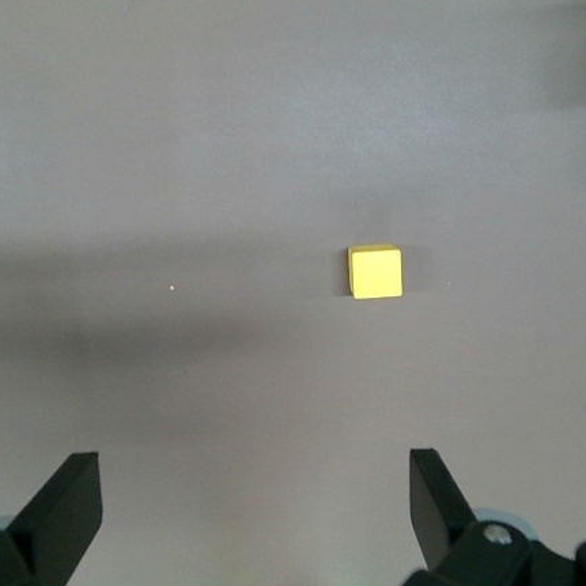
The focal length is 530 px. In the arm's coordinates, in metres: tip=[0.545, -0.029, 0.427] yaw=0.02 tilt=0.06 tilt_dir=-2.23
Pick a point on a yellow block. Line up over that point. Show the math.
Yellow block: pixel (373, 265)
Going straight down, the gripper lands at: (291, 258)
Offset right in the picture: about 0.084 m
Offset up in the picture: about -0.002 m
Picture right, in the arm's axes = (cos(yaw), sin(yaw)) = (cos(0.02), sin(0.02)) = (1.000, 0.020)
Picture up, in the arm's axes = (-sin(yaw), cos(yaw)) = (-0.020, 1.000)
Move = offset right * picture right + offset up * picture up = 0.084 * (1.000, 0.020) + (-0.002) * (-0.020, 1.000) = (0.084, 0.000) m
New position = tip + move = (0.545, -0.029) + (0.084, 0.000) = (0.629, -0.029) m
Distance to move = sqrt(0.084^2 + 0.000^2) = 0.084 m
Lined up already (within 0.02 m)? 0.084 >= 0.02, so no
